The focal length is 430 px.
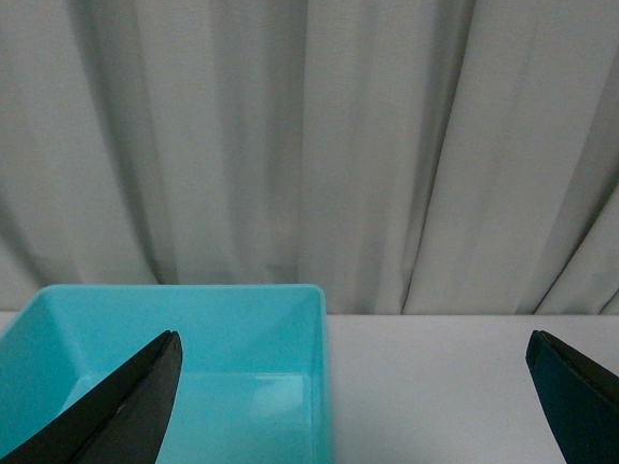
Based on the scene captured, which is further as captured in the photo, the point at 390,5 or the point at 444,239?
the point at 444,239

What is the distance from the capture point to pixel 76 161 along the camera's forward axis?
377mm

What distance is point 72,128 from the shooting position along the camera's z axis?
14.22 inches

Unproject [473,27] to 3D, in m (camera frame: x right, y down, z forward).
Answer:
(0.124, -0.154, 0.326)

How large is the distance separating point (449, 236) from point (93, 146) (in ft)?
1.118

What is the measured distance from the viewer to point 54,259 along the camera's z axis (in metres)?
0.457

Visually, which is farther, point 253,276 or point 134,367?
point 253,276

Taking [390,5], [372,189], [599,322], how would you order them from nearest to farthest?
1. [390,5]
2. [372,189]
3. [599,322]

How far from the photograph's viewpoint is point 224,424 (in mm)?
371

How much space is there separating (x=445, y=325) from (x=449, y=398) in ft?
0.345

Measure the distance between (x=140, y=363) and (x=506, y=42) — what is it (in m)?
0.349

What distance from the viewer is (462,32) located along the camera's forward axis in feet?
1.139

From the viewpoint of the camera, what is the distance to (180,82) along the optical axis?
1.130ft

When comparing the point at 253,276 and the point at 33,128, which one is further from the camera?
the point at 253,276

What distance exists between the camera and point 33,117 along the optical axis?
0.358 m

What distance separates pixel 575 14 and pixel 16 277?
1.861 ft

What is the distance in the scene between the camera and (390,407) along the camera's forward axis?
1.296ft

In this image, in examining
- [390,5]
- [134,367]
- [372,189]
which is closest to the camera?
[134,367]

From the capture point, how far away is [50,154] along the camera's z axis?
1.229 feet

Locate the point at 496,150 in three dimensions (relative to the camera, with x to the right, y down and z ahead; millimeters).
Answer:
(163, -71, 375)

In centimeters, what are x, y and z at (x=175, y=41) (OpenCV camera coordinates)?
(-10.2, -14.4, 32.8)

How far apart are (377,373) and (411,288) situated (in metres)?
0.105

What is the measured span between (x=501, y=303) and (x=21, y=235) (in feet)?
1.743
